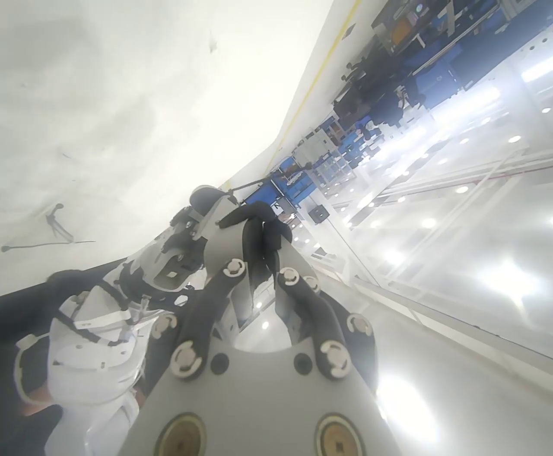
Calculate the distance from the surface at (293, 103) to the surface at (488, 313). Use meters. Leave out the unit.
Answer:
7.3
Q: distance between the surface at (157, 21) and the surface at (334, 67)? Use meters. Leave out the unit.
Answer:
3.1
Estimate depth: the surface at (408, 410). Use meters. Leave out the unit.
Answer:
5.3
what depth is the surface at (334, 67) at
Use meters. Leave out the unit.
Answer:
2.4
which one closer to camera, the surface at (157, 21) or the surface at (488, 313)?
Answer:
surface at (157, 21)
